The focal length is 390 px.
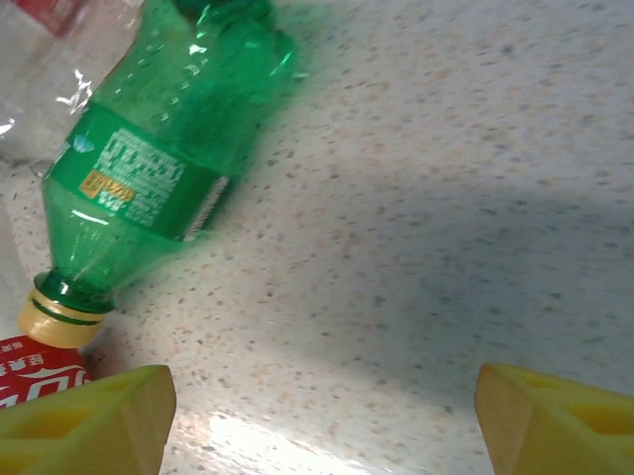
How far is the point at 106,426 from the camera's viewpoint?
65mm

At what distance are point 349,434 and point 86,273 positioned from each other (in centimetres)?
12.2

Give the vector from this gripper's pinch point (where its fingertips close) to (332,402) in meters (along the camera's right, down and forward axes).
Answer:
(0.004, 0.030, 0.062)

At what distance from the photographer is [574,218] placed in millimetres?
140

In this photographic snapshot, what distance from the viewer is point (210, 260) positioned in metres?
0.183

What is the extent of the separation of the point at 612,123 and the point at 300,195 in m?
0.123

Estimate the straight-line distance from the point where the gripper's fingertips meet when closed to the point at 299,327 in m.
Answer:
0.072

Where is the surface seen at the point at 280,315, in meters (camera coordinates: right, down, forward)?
(-0.016, 0.032, 0.168)

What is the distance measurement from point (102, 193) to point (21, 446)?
3.79 inches

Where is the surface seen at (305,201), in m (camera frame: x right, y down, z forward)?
(-0.006, -0.018, 0.173)

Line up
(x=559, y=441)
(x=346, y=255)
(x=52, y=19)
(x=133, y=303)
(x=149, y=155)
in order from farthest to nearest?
(x=52, y=19), (x=133, y=303), (x=346, y=255), (x=149, y=155), (x=559, y=441)

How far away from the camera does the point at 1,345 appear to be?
15.1 centimetres

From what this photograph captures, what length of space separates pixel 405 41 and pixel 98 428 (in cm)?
17.9

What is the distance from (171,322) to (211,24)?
129 mm

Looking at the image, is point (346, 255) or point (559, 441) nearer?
point (559, 441)

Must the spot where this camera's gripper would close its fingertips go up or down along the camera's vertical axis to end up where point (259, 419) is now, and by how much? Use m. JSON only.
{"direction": "down", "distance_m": 0.041}

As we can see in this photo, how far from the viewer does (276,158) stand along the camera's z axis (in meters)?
0.181

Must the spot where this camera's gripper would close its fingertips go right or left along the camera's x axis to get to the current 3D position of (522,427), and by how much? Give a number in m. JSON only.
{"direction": "right", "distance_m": 0.038}

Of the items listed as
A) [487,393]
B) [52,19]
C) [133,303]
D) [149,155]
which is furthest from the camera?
[52,19]

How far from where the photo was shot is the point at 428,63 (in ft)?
0.547

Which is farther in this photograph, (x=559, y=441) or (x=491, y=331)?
(x=491, y=331)

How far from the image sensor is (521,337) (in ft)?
0.456

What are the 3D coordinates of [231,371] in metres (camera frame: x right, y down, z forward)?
(-0.038, 0.057, 0.171)

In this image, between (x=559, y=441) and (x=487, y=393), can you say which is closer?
(x=559, y=441)

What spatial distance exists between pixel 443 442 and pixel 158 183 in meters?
0.140

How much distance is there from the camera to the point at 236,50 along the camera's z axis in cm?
14.5

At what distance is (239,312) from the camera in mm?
174
